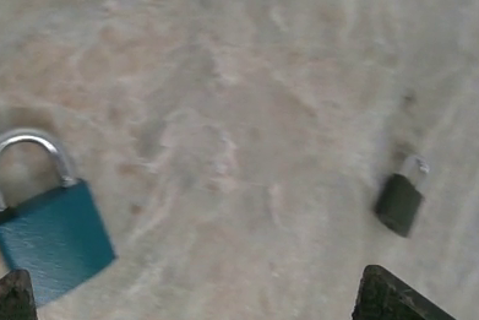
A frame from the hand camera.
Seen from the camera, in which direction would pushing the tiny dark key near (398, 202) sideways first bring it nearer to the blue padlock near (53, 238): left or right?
left
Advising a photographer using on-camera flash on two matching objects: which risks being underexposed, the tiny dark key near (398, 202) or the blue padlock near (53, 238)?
the tiny dark key
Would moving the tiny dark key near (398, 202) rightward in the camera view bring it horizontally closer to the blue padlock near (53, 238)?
no
